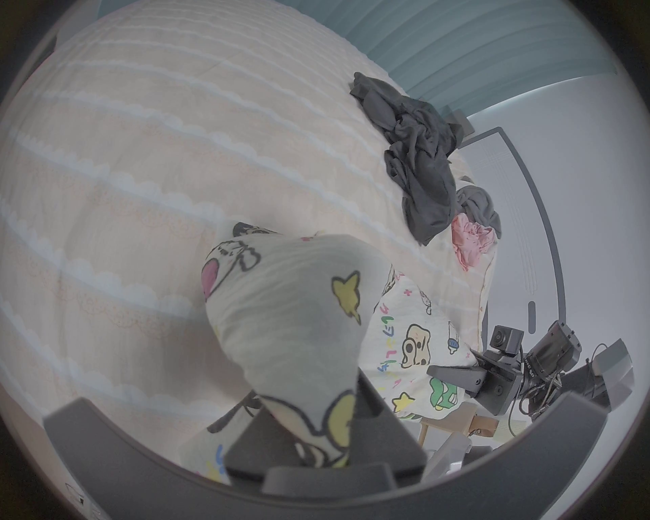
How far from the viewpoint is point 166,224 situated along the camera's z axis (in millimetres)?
105

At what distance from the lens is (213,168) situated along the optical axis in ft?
0.432

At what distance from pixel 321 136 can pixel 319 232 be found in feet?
0.492

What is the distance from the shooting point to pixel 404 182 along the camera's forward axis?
0.318m

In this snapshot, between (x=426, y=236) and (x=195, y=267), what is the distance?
33.8cm

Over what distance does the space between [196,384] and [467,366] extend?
260 mm

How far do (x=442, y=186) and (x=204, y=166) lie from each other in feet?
1.154

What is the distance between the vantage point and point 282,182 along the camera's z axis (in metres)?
0.171

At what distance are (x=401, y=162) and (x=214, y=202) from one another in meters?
0.358

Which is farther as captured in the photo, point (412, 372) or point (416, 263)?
point (416, 263)

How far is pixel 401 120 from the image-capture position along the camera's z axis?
301 millimetres

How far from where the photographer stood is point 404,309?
0.430 ft

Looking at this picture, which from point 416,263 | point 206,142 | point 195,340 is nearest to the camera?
point 195,340

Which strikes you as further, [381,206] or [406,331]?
[381,206]

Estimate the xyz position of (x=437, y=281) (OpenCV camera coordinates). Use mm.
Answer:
(254, 47, 350)

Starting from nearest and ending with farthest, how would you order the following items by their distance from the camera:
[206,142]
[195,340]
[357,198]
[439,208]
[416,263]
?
[195,340] → [206,142] → [357,198] → [439,208] → [416,263]

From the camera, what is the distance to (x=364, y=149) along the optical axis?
0.903ft

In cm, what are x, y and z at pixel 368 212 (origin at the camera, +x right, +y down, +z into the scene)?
(6.4, -6.9, 24.4)

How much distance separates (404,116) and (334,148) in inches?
8.91

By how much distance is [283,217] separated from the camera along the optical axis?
0.546ft

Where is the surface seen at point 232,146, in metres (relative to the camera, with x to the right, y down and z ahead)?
(-0.092, -0.113, 0.144)

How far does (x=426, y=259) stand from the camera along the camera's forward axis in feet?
1.082

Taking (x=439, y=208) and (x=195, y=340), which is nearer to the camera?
(x=195, y=340)
